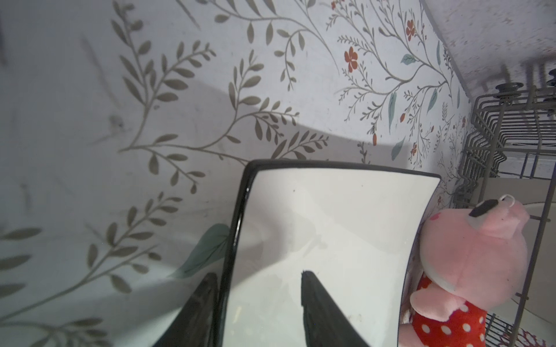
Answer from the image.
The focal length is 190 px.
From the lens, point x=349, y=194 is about 13 centimeters away.
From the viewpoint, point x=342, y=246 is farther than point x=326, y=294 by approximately 7 centimeters.
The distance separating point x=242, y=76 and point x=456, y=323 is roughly 34 centimeters.
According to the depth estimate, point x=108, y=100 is 7 centimeters from the camera.
